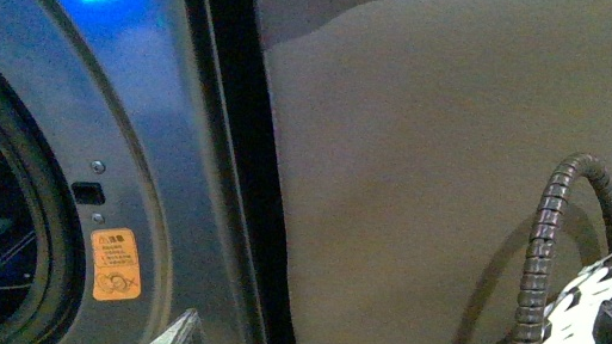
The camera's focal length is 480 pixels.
1. What direction, left or right, puts the gripper in line with the orange sticker at column 116, row 256?
(A) left
(B) right
A
2. what's the forward distance to the orange sticker at column 116, row 256 from the fingertips along the approach axis
(A) 114 mm
(B) 66 mm
(C) 198 mm
(D) 344 mm
C
